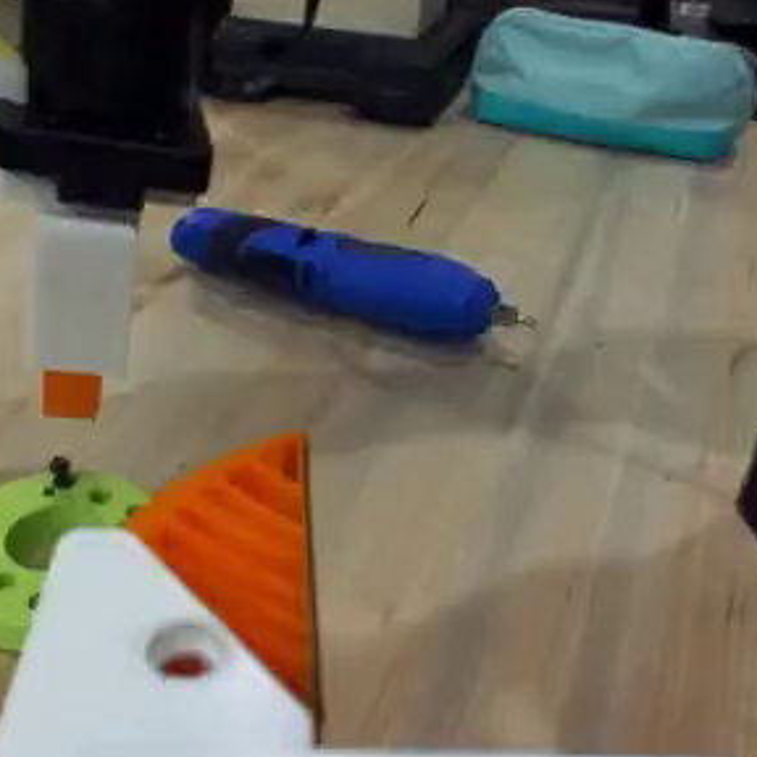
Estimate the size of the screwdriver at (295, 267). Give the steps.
True size ≈ 21.6 cm
Edge pixels: (169, 241), (519, 315)
Size in the image = sqrt((519 - 169)^2 + (315 - 241)^2) = 358 px
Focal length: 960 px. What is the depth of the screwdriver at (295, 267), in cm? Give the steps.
Depth = focal length * true size / size in the image = 960 * 21.6 / 358 = 57.9 cm
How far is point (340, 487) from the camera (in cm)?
43.8
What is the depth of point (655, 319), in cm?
57.5
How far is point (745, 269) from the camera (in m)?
0.631
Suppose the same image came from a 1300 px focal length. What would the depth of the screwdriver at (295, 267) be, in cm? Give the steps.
Depth = focal length * true size / size in the image = 1300 * 21.6 / 358 = 78.4 cm
